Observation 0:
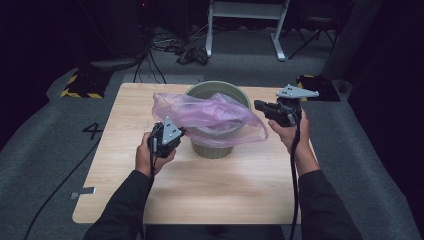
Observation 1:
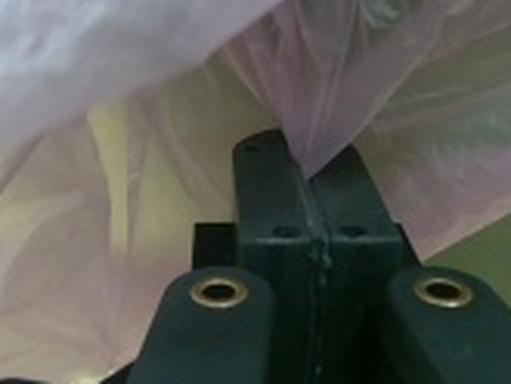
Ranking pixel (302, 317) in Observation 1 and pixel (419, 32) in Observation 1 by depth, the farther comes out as pixel (419, 32) in Observation 1.
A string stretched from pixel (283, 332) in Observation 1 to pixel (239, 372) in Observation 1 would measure 2.4 centimeters.
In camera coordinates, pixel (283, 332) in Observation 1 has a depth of 8.8 centimeters.
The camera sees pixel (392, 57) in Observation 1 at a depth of 11.3 centimeters.
